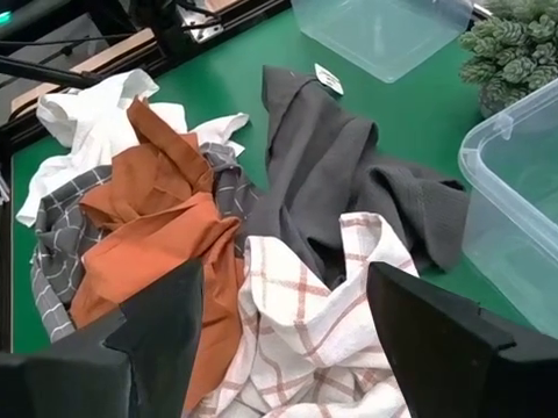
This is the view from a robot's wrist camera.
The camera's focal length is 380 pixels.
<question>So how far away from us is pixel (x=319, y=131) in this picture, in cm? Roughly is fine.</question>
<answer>approximately 44 centimetres</answer>
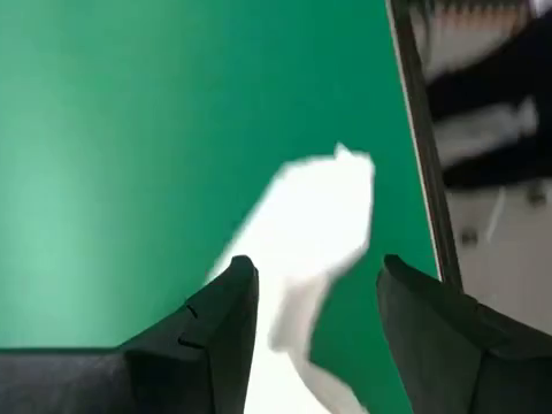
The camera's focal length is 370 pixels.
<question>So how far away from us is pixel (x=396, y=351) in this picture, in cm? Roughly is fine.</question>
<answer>approximately 9 centimetres</answer>
